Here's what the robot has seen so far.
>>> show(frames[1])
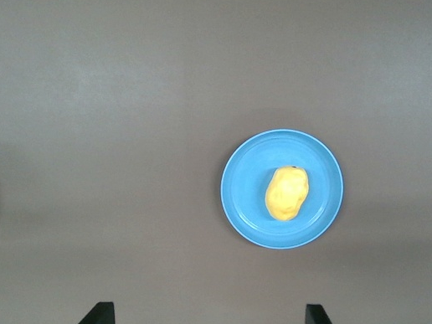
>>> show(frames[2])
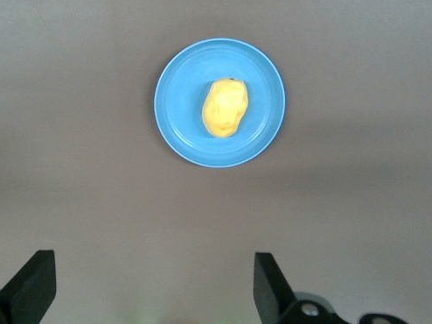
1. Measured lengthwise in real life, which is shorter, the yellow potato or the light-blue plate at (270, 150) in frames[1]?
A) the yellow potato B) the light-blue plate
A
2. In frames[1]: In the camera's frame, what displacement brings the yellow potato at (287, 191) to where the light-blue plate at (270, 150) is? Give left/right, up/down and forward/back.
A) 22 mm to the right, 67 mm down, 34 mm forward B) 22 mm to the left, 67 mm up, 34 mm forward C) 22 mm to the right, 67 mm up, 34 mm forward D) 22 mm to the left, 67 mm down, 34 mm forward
B
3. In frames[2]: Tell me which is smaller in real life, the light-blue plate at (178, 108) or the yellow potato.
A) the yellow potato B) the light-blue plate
A
